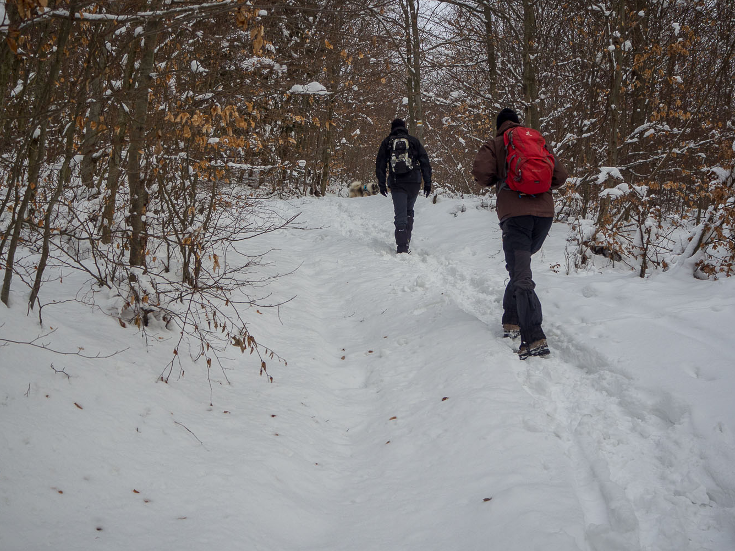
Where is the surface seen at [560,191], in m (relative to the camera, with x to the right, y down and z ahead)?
(3.50, -1.52, 9.83)

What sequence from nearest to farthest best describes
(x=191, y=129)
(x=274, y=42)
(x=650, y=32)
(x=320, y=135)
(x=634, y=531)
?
(x=634, y=531), (x=191, y=129), (x=650, y=32), (x=274, y=42), (x=320, y=135)

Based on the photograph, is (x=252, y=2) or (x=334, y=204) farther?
(x=334, y=204)

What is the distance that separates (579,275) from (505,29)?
840 cm

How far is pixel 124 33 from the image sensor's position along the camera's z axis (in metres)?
4.78

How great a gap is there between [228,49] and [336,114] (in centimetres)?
1218

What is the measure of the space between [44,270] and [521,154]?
15.4 ft

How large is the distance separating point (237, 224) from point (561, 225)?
24.0 ft

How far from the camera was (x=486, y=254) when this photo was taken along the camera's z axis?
854 cm

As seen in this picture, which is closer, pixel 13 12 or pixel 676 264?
pixel 13 12

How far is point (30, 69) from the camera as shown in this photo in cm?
418

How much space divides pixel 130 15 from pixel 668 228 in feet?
31.9

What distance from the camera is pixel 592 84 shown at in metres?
10.3

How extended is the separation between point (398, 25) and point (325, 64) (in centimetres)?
396

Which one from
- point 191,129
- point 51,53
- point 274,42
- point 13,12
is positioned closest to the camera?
point 13,12

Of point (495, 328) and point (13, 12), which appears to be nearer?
point (13, 12)

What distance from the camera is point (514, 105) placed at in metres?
12.4

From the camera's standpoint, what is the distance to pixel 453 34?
45.5 ft

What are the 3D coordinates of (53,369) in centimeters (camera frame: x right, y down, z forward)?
(-206, 62, 346)

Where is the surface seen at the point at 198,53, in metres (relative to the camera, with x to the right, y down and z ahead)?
(-1.78, -2.33, 5.74)

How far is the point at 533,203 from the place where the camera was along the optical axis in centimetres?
475

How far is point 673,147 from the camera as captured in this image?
31.1 ft

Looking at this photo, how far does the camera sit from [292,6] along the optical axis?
134 inches
